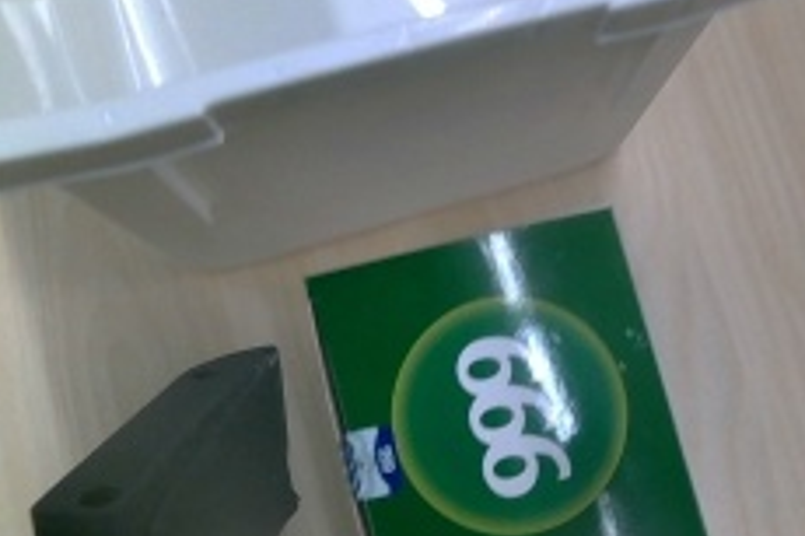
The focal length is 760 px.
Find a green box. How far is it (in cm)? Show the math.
Position in the image: (505, 425)
Edge pixels: (347, 464), (657, 375)
Size in pixels = √((657 - 347)² + (464 - 375)²) = 323 px
Physical size ≈ 7.2 cm
Depth = focal length · physical size / size in pixels = 760 · 7.2 / 323 = 16.9 cm
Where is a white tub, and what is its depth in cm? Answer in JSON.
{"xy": [274, 82], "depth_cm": 12.5}
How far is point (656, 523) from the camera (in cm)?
17.0
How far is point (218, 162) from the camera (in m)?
0.151
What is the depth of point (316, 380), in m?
0.241
